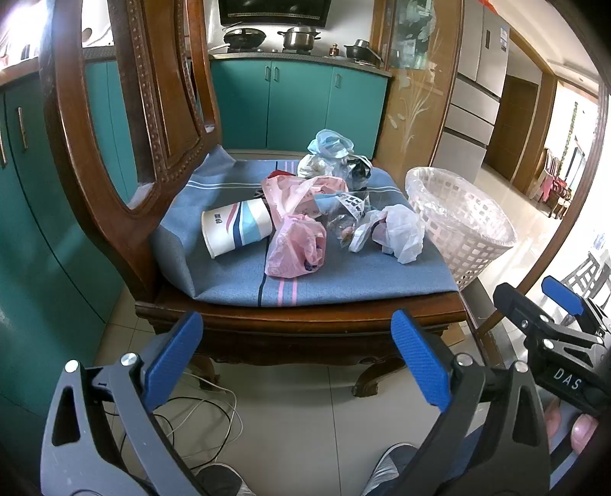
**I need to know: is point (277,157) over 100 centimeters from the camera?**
Yes

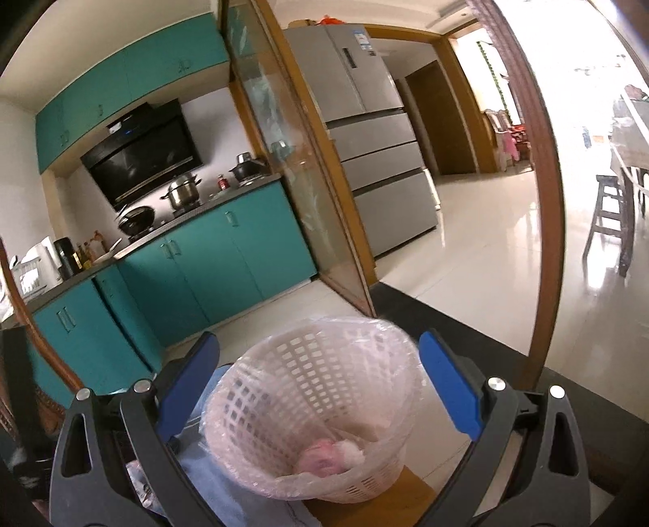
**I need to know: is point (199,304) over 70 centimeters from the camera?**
Yes

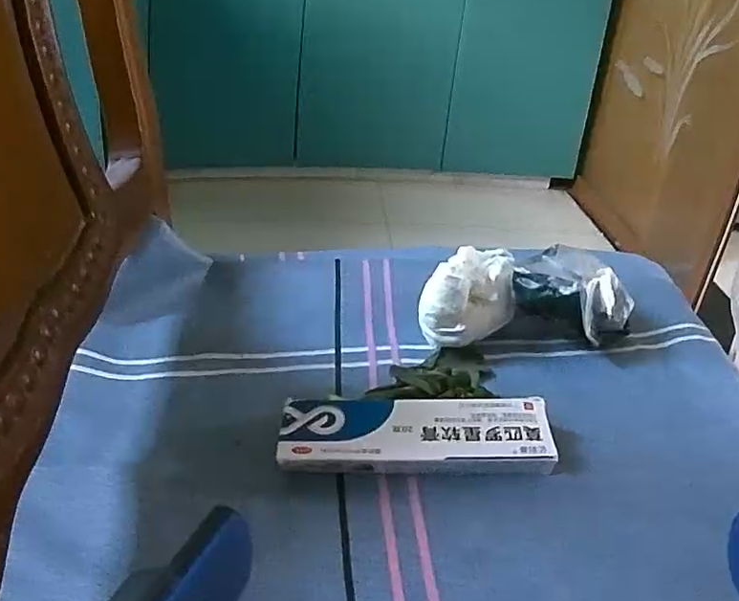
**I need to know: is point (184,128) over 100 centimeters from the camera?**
Yes

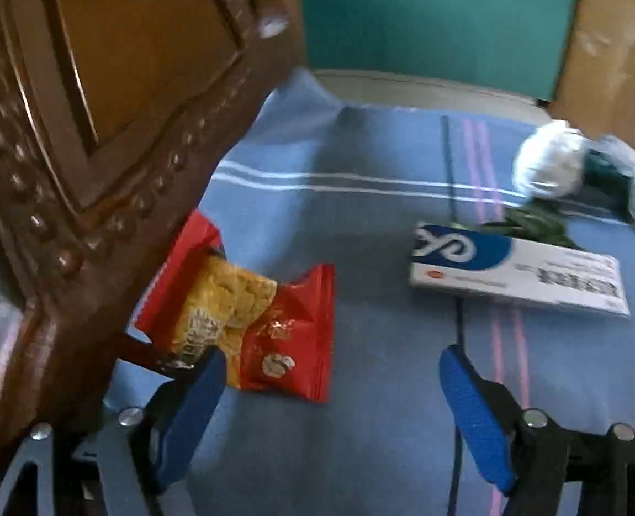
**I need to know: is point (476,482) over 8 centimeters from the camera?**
Yes

